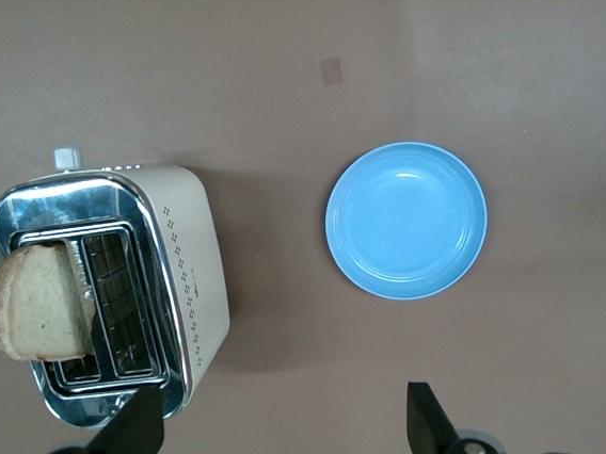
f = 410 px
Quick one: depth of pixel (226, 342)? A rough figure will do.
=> ~0.58 m
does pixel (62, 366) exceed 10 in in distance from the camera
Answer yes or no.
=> yes
